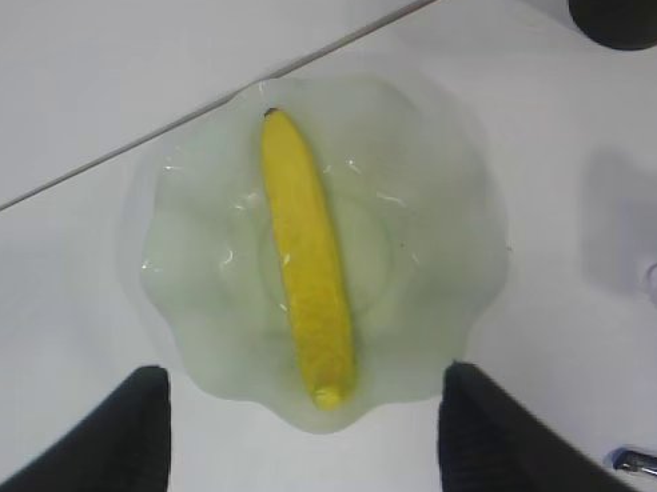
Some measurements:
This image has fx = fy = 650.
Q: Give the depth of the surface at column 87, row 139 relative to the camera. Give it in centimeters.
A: 48.2 centimeters, roughly.
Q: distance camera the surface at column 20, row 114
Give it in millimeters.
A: About 491 millimeters.
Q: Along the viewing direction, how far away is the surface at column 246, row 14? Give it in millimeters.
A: The camera is 493 millimeters from the surface at column 246, row 14.
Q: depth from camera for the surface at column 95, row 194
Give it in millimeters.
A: Estimated at 472 millimeters.
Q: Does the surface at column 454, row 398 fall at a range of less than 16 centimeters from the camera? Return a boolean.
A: true
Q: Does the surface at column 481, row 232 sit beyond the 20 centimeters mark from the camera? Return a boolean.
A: true
